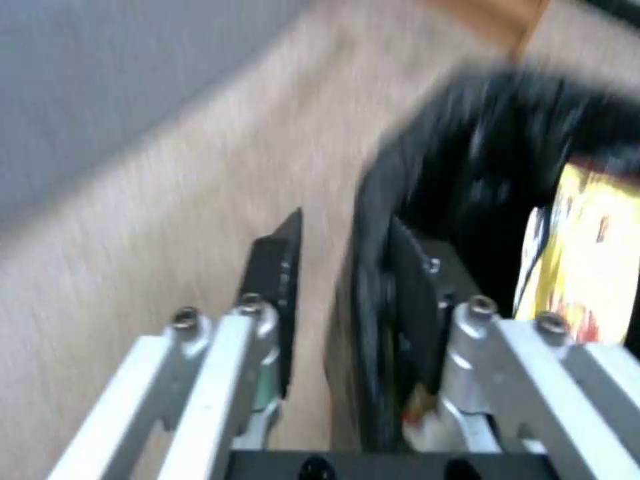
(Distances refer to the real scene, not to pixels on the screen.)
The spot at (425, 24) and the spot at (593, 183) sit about 64.5 cm from each other.
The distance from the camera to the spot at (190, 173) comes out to 47.1 cm.
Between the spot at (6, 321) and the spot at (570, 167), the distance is 53.4 cm.
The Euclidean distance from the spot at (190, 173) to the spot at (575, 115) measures 44.2 cm.
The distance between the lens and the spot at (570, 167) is 18.7 cm.
